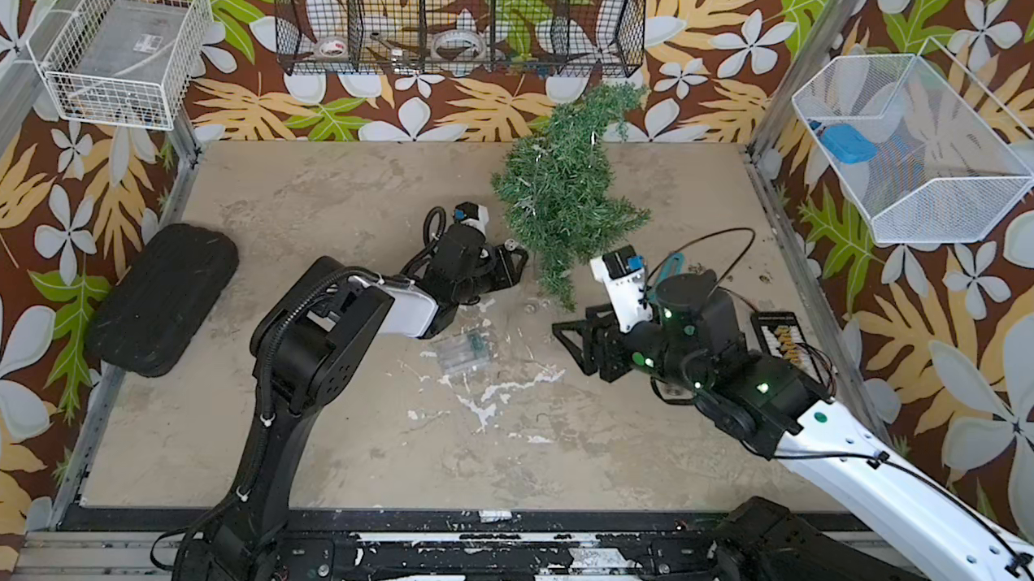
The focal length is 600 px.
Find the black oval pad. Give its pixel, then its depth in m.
(151, 314), 0.918 m
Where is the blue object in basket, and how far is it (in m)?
(849, 146), 0.867 m
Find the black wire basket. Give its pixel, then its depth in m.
(355, 6), 0.981 m
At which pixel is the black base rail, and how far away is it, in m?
(220, 559), 0.656 m
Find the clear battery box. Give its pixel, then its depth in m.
(473, 351), 0.943 m
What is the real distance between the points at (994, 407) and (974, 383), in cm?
3.4
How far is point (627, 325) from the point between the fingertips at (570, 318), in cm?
10.4
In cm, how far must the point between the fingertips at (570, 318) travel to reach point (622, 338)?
10.5
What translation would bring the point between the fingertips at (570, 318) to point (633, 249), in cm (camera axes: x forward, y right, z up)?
-9.0, 5.4, 9.6
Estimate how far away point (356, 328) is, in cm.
57.7
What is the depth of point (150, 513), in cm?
82.9
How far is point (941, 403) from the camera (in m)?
0.811
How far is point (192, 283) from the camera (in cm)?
96.4
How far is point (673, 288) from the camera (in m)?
0.605
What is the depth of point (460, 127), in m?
1.246
